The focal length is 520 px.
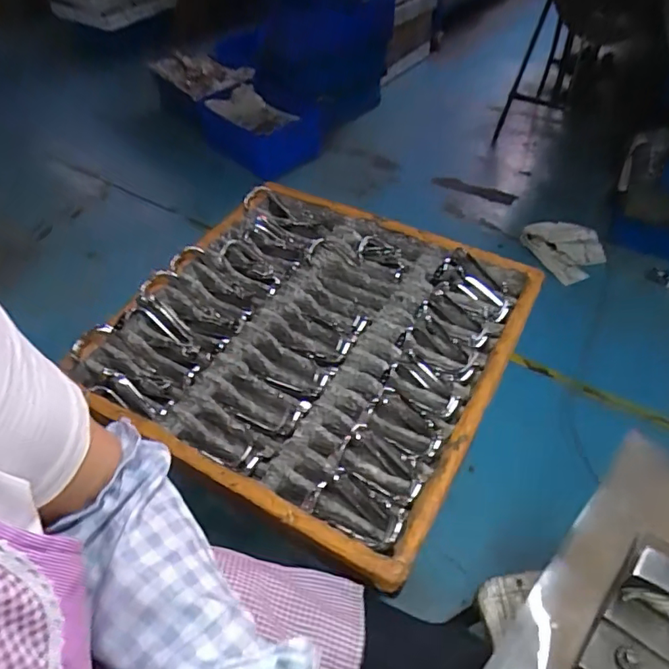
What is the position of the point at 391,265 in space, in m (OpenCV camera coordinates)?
(0.100, -0.122, 0.920)

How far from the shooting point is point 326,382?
74.5 centimetres

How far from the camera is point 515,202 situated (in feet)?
7.316

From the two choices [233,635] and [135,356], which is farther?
[135,356]

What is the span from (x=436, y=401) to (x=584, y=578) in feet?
1.013

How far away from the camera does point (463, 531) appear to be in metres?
1.291

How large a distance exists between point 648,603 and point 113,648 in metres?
0.382

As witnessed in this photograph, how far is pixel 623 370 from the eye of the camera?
1.719 metres

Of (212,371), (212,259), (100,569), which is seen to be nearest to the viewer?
(100,569)

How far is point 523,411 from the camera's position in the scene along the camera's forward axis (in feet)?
4.631

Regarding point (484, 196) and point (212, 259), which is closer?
point (212, 259)

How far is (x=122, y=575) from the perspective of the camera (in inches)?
13.15

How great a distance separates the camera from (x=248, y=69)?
2.435 m

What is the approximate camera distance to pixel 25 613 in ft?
0.767

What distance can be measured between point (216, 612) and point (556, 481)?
1.163 metres

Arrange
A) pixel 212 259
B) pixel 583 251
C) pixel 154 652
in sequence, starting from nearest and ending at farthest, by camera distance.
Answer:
1. pixel 154 652
2. pixel 212 259
3. pixel 583 251

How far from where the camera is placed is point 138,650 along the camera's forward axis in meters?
0.320

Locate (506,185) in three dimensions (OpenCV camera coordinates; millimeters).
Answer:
(827, -716, 2515)

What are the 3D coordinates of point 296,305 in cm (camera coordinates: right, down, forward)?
(-6.1, -4.7, 84.2)

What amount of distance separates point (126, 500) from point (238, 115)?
8.171ft

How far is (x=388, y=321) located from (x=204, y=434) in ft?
1.042

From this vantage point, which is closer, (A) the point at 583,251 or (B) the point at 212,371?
(B) the point at 212,371

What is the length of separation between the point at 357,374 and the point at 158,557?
433mm
